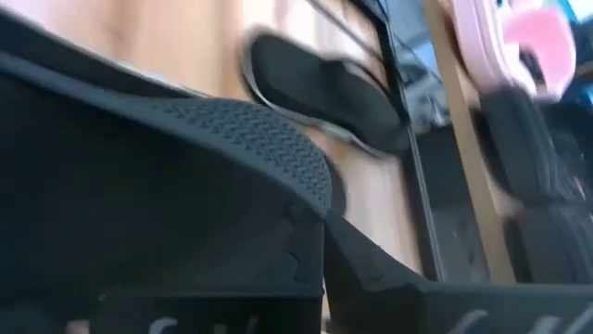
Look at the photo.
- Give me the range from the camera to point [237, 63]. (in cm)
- approx. 26.9 cm
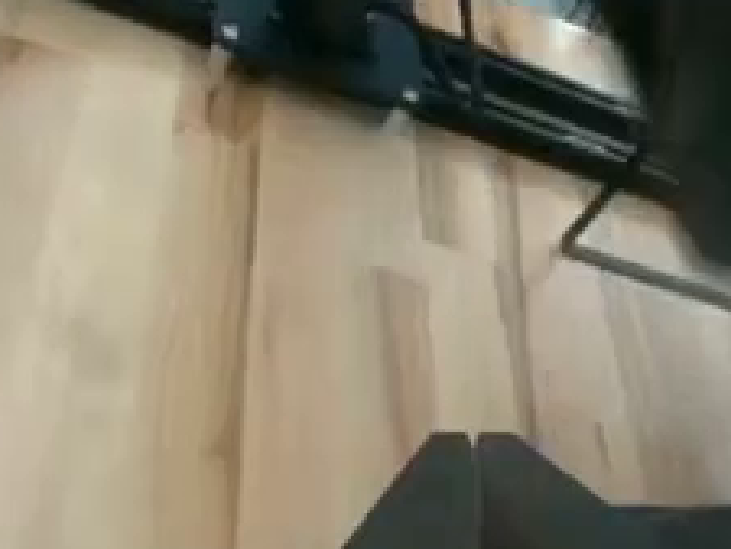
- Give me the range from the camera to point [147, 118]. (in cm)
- approx. 52.6 cm
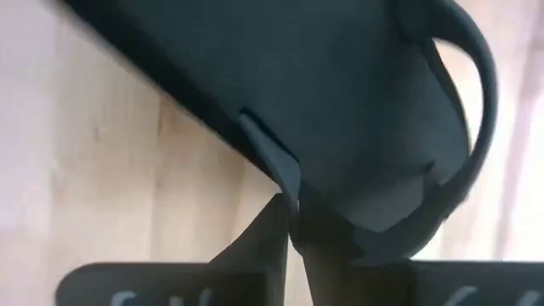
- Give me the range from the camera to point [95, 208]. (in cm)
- approx. 13.2 cm
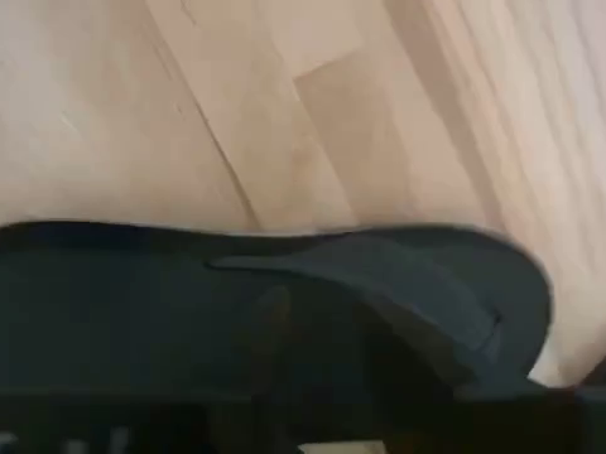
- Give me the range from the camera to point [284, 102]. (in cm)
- approx. 18.8 cm
